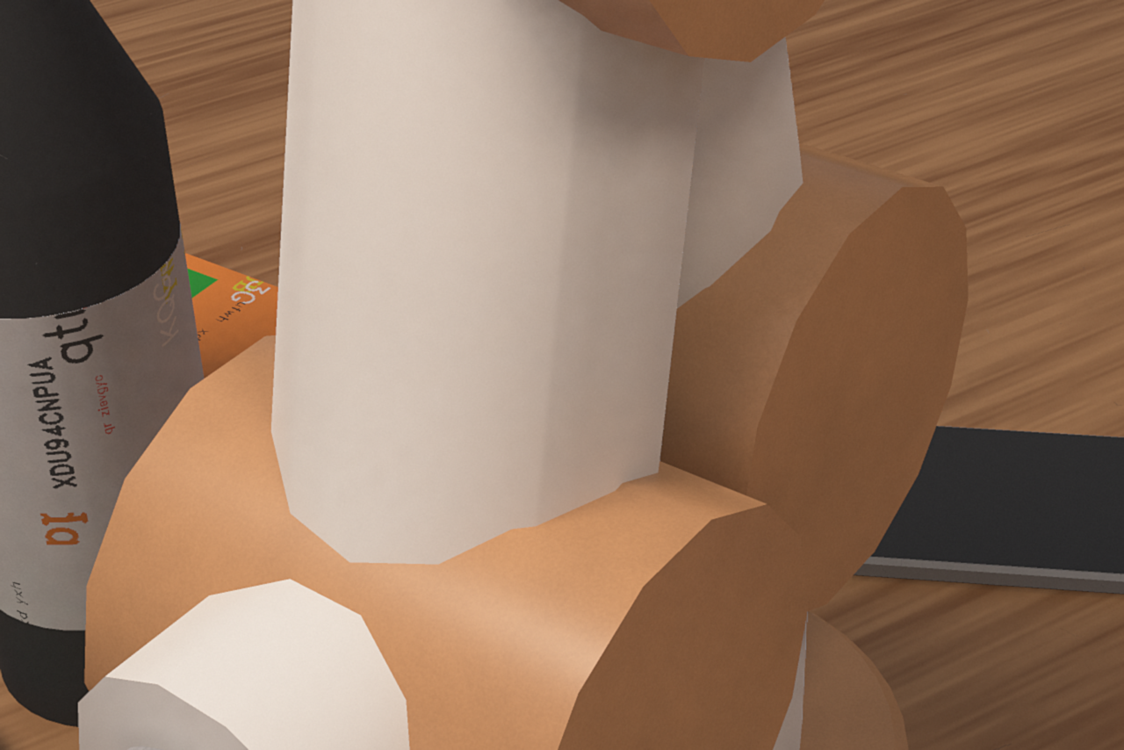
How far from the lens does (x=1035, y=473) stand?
2.428 feet

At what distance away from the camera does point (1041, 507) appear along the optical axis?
2.381ft

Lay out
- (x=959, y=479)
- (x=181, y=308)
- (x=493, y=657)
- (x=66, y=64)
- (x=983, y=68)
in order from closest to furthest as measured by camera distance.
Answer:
1. (x=493, y=657)
2. (x=66, y=64)
3. (x=181, y=308)
4. (x=959, y=479)
5. (x=983, y=68)

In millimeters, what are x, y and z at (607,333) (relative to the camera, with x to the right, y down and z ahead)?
(9, -8, 417)

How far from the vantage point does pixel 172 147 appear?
95.7 cm

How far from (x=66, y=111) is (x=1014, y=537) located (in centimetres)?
33.7

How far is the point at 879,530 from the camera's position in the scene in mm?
540

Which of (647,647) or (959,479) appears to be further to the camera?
(959,479)

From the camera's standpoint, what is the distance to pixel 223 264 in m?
0.878

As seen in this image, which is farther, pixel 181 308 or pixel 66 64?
pixel 181 308

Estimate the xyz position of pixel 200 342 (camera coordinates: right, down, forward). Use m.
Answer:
(-0.118, -0.011, 0.714)

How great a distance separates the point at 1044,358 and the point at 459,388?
444mm

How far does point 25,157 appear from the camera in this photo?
556mm

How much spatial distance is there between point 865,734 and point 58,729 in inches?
9.63

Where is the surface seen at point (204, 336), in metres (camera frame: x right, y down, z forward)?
(-0.117, -0.012, 0.716)

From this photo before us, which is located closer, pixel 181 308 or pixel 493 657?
pixel 493 657

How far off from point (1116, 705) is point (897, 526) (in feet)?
0.315

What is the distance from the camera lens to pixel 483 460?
1.365 ft

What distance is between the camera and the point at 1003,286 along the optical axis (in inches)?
33.41

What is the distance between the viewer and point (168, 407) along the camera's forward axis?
0.617 metres

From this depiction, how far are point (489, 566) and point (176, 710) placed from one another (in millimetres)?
64

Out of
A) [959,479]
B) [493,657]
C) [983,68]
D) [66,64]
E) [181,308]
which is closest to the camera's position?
[493,657]

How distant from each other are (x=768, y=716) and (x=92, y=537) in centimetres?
23.0
